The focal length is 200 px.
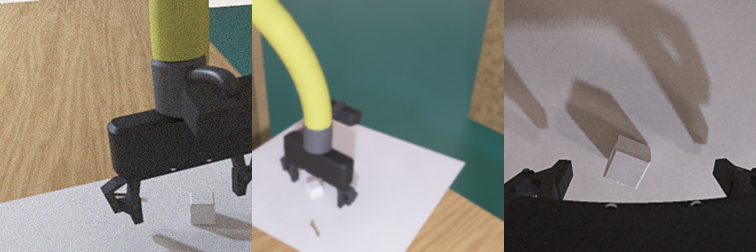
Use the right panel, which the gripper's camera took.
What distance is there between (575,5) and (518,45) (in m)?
0.048

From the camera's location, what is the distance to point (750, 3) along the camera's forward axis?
4.00 inches

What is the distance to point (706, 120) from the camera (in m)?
0.129

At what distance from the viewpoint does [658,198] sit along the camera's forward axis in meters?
0.151

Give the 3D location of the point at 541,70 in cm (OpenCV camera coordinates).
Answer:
(-5.9, -3.7, 12.4)

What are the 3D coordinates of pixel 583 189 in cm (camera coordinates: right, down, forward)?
(-3.7, 5.0, 15.2)

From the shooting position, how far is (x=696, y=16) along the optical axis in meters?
0.109

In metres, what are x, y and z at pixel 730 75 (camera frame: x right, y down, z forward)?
(0.066, -0.033, 0.119)

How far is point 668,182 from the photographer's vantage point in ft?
0.479

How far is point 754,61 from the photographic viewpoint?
11.4cm

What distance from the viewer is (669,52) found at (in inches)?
4.60

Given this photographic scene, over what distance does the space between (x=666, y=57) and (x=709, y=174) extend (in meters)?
0.090

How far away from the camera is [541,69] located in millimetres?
124

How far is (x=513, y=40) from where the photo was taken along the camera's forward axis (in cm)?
11.7
